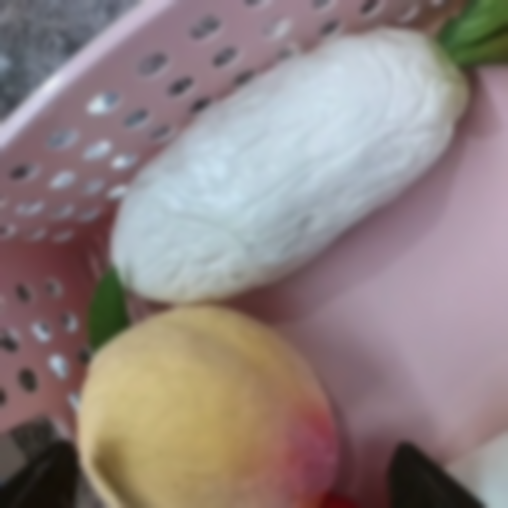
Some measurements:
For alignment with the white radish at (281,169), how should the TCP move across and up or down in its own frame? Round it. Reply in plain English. To center the white radish at (281,169) on the tool axis, the gripper moves 1 cm right and 6 cm up.
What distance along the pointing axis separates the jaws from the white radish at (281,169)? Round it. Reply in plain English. The forward offset of the white radish at (281,169) from the gripper's fingertips along the tool axis is 4 cm.
